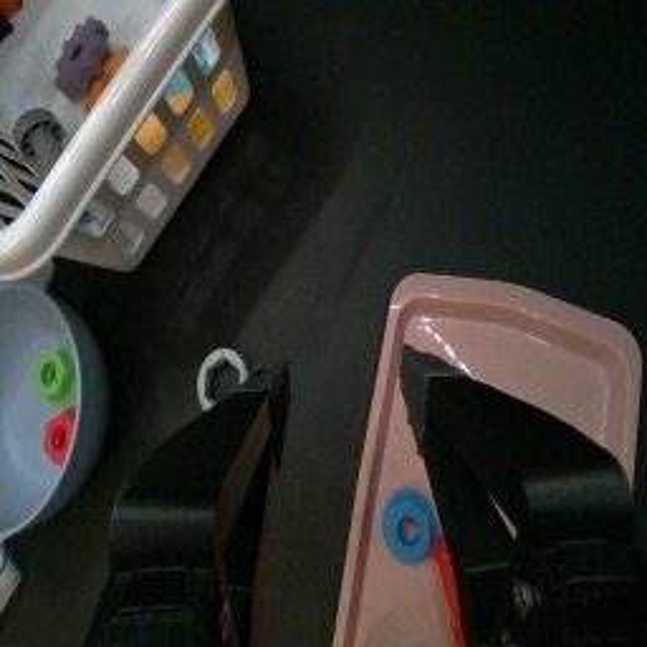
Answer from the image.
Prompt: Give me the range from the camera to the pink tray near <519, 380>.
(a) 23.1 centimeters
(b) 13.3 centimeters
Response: (a) 23.1 centimeters

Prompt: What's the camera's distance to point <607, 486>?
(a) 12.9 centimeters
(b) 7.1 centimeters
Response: (b) 7.1 centimeters

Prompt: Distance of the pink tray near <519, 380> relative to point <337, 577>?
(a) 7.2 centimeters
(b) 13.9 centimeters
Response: (b) 13.9 centimeters

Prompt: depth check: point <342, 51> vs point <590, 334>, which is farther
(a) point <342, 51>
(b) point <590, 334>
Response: (a) point <342, 51>

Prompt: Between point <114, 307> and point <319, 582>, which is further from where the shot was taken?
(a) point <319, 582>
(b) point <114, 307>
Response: (b) point <114, 307>

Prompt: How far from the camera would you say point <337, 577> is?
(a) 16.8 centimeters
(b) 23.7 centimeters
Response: (b) 23.7 centimeters

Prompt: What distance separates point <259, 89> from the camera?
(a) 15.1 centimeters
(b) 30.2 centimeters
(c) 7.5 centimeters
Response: (b) 30.2 centimeters

